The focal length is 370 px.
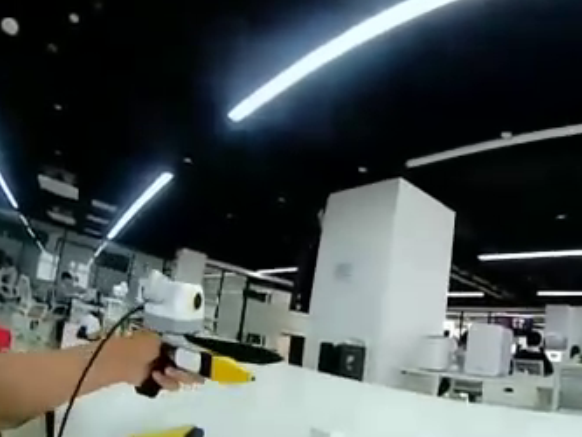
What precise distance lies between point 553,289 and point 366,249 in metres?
3.43

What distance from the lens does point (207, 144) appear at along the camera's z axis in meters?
4.02

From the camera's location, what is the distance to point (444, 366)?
2649mm

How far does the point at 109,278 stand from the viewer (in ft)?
20.79

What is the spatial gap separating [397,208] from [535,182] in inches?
57.98

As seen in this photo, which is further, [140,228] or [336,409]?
[140,228]

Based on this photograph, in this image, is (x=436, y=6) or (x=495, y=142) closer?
(x=436, y=6)

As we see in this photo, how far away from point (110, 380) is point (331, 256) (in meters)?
3.64

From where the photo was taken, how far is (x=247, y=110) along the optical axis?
3027 mm

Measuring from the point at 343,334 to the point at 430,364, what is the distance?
93.9 cm

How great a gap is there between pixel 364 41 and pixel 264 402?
6.492 ft

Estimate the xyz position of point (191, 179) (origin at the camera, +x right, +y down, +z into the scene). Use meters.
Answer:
(-1.363, -0.546, 4.852)

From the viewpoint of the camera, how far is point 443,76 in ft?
7.93

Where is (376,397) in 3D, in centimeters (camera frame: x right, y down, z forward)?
(25.3, 57.3, 106.1)

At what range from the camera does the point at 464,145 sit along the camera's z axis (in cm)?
301.7

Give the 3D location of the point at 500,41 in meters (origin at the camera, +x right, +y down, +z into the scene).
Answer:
(1.240, -1.231, 1.938)

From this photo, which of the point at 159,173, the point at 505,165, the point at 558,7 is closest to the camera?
the point at 558,7

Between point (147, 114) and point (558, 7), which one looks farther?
point (147, 114)

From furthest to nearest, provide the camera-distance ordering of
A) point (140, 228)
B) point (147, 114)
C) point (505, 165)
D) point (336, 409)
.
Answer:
point (140, 228)
point (147, 114)
point (505, 165)
point (336, 409)

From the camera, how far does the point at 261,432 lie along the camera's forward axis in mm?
539

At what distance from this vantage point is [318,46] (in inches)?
86.40

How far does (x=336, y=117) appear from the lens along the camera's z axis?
320.4 centimetres

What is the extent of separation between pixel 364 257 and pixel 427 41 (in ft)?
6.96
